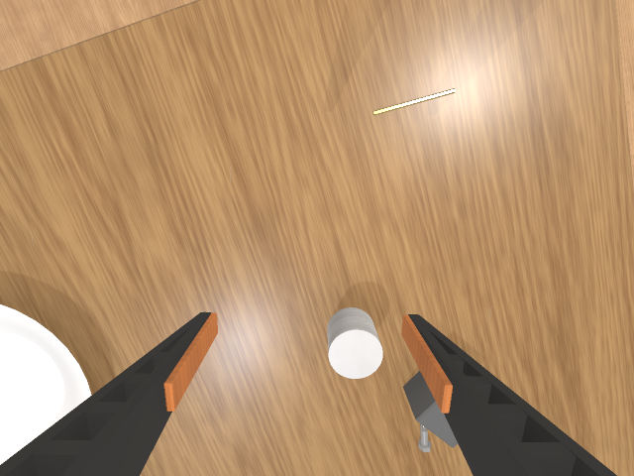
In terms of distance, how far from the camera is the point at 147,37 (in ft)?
0.690

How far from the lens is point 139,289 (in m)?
0.248

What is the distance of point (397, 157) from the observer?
8.86 inches

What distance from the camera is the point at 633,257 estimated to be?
23.9 centimetres

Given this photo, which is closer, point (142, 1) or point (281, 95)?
point (281, 95)

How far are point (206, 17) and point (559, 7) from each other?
232 millimetres

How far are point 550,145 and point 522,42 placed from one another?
7.2 cm

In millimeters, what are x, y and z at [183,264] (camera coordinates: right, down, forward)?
(-104, 20, 243)

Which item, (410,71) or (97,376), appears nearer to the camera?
(410,71)

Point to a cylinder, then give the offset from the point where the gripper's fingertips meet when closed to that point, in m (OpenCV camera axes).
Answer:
(354, 343), offset (0.028, 0.045, 0.113)

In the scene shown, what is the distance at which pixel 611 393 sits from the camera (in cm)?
26.4

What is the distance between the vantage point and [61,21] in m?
0.979

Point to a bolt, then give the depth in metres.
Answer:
(424, 440), 0.266 metres

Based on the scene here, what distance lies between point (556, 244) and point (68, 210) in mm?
369

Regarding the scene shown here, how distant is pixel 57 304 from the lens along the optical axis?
9.89 inches

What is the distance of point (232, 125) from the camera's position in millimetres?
222

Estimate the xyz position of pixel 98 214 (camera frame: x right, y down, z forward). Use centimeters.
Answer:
(-16.5, -1.8, 23.6)

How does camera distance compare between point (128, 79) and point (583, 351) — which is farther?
point (583, 351)

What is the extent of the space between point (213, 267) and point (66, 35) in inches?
48.15
